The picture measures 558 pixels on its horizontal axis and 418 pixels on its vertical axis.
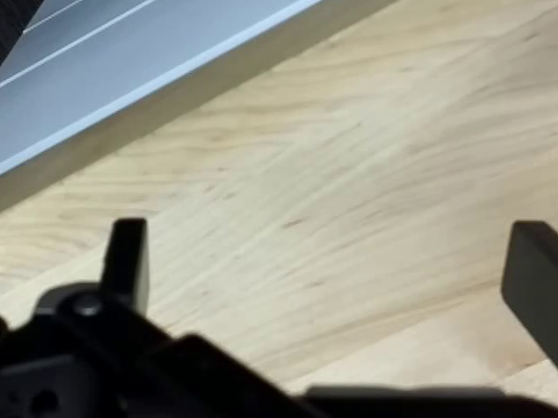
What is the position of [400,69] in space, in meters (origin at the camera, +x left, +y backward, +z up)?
(-0.035, -0.195, 0.041)

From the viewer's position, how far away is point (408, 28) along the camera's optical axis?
0.190 metres

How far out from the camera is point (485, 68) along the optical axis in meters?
0.199

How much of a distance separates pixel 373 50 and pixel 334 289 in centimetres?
8.2

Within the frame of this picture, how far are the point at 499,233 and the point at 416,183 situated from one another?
0.119 ft

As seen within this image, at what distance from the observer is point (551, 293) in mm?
148

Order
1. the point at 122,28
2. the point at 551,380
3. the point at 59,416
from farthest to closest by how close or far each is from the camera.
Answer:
the point at 122,28 → the point at 551,380 → the point at 59,416

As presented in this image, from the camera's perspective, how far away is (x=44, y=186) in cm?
19.4

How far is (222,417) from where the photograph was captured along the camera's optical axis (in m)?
0.083

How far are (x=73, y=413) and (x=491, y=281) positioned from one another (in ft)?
0.538

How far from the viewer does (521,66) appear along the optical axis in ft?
0.660

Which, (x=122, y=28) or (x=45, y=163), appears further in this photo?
(x=122, y=28)

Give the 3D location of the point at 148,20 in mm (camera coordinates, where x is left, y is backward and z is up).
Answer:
(59, -295, 86)

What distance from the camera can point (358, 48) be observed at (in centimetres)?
19.0

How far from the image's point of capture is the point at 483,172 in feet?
0.710

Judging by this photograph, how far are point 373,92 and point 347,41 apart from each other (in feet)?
0.058

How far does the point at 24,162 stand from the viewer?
0.219 meters

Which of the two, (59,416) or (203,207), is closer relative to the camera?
(59,416)

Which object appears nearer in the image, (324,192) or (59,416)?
(59,416)

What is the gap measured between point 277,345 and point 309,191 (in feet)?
0.198

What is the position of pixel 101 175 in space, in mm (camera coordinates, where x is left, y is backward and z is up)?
(53, -193, 10)

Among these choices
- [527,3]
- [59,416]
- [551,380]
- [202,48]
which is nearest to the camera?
[59,416]

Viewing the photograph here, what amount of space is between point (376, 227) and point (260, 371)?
68 millimetres
